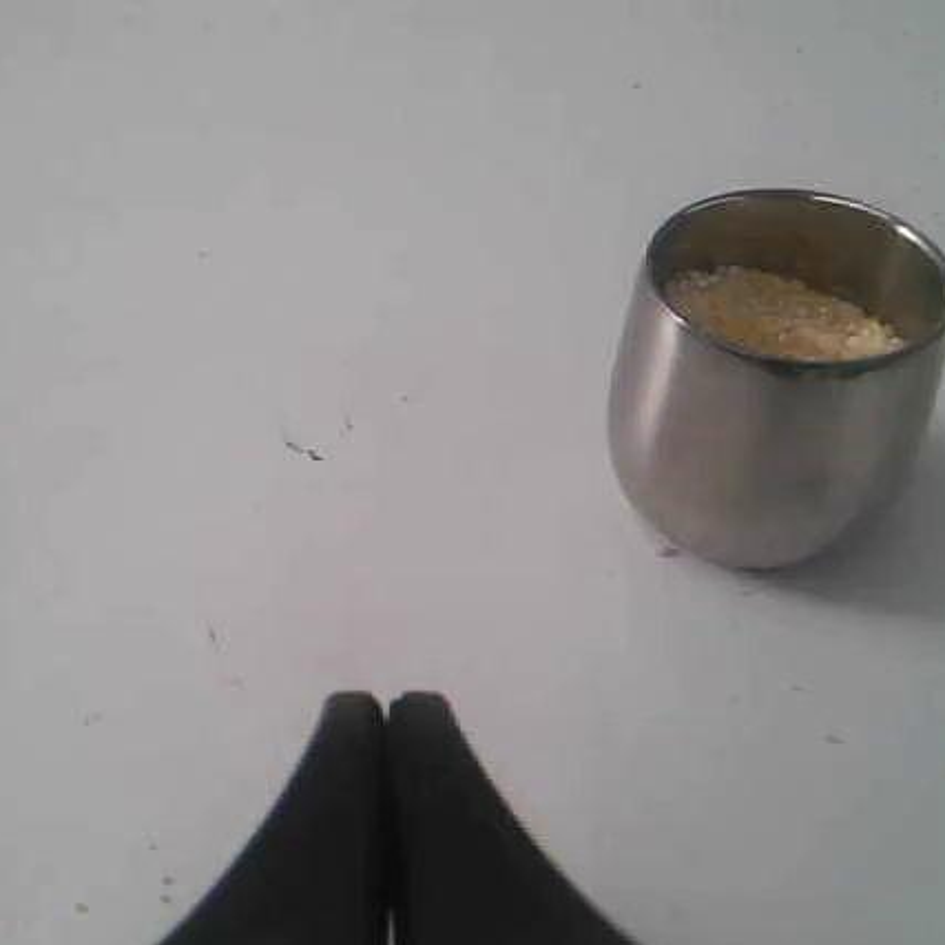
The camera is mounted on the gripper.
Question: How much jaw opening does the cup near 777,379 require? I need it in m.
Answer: Approximately 0.068m.

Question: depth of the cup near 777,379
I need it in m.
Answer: The depth is 0.222m.

